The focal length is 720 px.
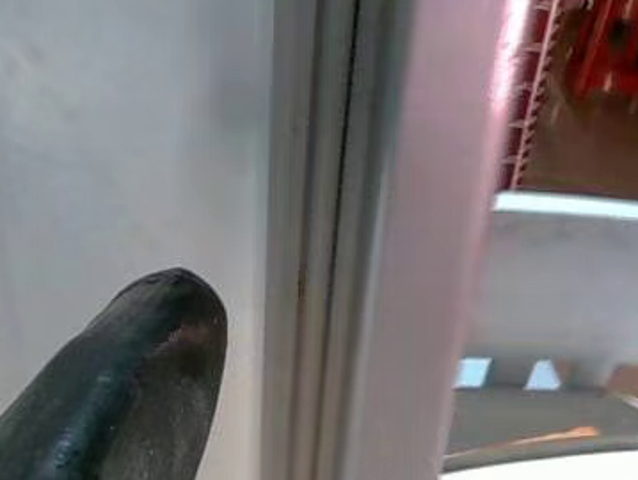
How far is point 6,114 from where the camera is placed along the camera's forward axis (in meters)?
0.13

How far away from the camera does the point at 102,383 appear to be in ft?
0.22

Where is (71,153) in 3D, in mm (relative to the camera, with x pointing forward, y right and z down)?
(131, -43, -15)

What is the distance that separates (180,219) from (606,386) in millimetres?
710

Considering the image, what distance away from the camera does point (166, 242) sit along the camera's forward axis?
0.14 m

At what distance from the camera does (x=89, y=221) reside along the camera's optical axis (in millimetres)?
135

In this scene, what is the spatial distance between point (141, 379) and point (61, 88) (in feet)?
0.24

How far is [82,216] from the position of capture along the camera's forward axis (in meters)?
0.14

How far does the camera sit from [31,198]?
0.13m

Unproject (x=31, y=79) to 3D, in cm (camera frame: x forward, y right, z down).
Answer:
(13.1, -5.0, -2.8)

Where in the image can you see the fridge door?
[361, 214]

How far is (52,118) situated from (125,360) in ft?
0.24

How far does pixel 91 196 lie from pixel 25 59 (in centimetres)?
2.6

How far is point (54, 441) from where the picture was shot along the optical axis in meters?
0.06

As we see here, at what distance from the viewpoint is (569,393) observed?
0.74m
